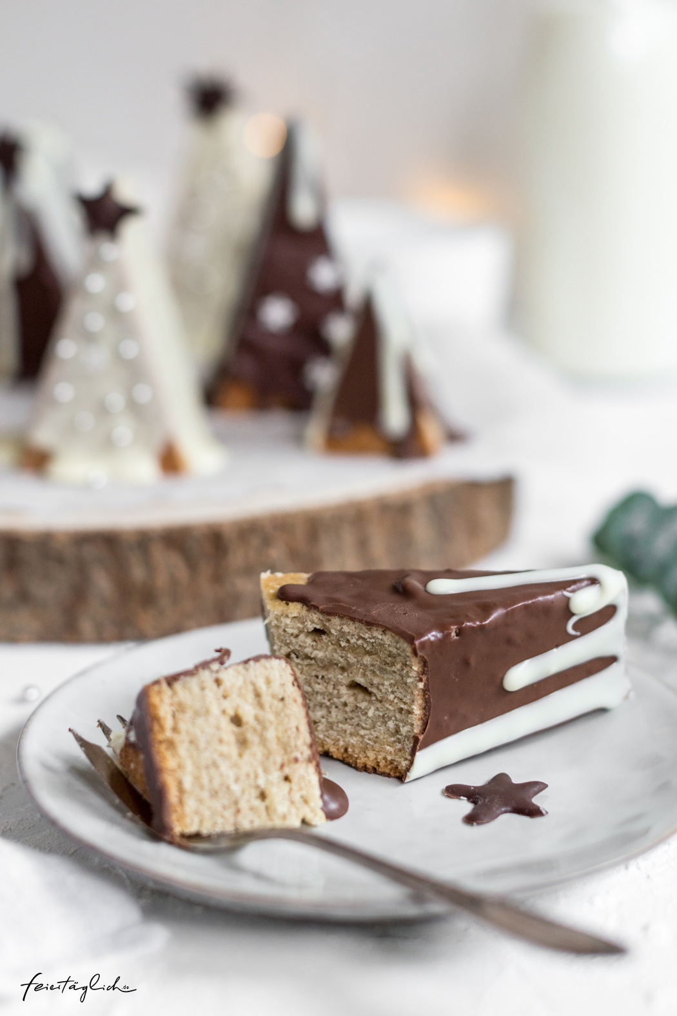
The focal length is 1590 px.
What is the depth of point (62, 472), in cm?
54.8
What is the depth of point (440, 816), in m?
0.366
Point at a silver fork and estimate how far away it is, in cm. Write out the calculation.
Position in the image: (380, 865)
Edges: (71, 731), (623, 950)
Size in pixels = √((623 - 71)² + (950 - 731)²) = 594 px
Actual size ≈ 12.0 cm
Depth = focal length · actual size / size in pixels = 1590 · 12.0 / 594 = 32.1 cm
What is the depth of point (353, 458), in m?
0.579
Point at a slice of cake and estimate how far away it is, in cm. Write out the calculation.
Position in the image: (447, 657)
Edges: (273, 650), (623, 647)
Size in pixels = √((623 - 273)² + (650 - 647)²) = 350 px
Actual size ≈ 8.8 cm
Depth = focal length · actual size / size in pixels = 1590 · 8.8 / 350 = 40.0 cm
